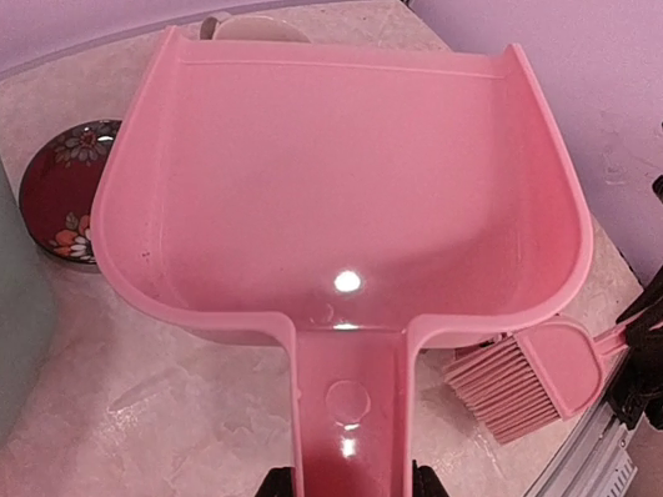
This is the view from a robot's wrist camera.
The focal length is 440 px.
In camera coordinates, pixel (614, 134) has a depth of 609 mm.
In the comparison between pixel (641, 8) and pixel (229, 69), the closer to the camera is pixel (229, 69).
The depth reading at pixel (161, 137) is 143 mm.
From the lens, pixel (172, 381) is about 330 mm away.
